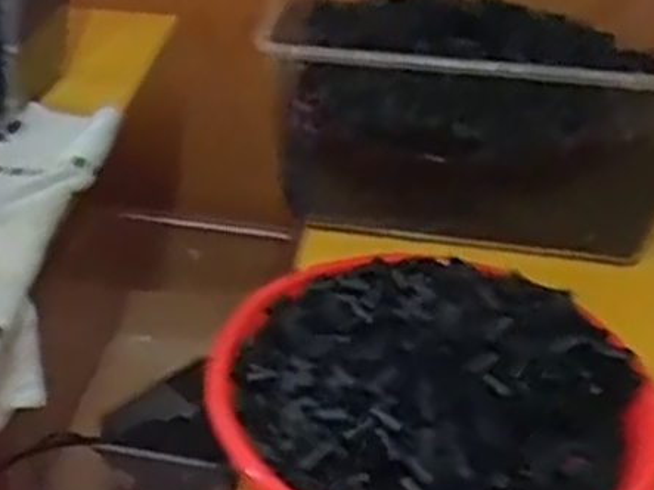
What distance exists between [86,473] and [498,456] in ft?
1.38

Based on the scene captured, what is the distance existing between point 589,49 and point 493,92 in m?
0.24

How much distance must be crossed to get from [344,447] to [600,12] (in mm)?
560

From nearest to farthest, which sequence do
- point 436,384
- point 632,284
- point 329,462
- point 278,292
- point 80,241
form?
point 329,462 < point 436,384 < point 278,292 < point 632,284 < point 80,241

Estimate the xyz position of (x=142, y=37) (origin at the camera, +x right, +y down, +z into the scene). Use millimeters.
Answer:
(-183, -206, 972)

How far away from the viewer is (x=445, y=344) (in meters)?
0.56

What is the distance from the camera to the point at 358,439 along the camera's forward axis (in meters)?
0.50

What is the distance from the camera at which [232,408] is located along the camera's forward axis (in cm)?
52.5

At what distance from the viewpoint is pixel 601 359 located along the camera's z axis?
0.57 meters

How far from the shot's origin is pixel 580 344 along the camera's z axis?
568 mm

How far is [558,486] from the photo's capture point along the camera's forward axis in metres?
0.51

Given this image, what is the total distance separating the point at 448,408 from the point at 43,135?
429mm

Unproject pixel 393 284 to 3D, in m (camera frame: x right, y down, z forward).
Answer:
(0.039, 0.023, 0.595)

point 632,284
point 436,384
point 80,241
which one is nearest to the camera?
point 436,384

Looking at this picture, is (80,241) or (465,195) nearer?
(465,195)

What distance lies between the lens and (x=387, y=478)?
19.27 inches

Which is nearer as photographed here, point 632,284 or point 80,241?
point 632,284

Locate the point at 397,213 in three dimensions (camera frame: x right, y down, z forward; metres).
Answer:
(0.051, -0.023, 0.747)

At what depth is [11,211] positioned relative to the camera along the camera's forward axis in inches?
26.79

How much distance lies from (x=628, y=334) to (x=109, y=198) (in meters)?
0.59

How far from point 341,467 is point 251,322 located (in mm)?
135

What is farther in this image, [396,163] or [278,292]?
[396,163]

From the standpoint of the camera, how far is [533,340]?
56.8 centimetres
